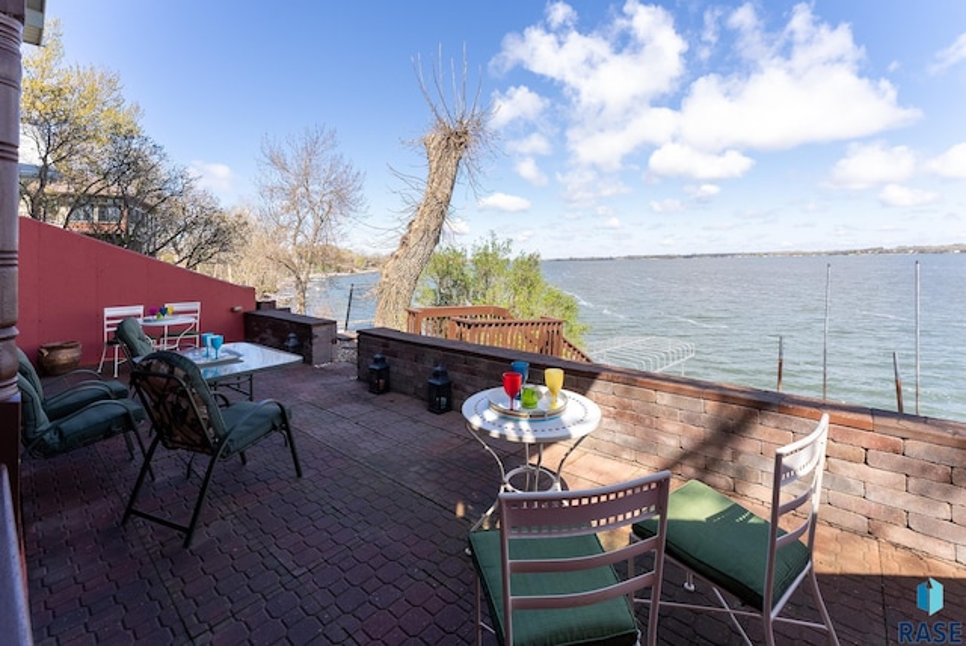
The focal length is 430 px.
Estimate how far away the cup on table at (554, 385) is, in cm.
243.8
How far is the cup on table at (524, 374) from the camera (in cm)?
267.6
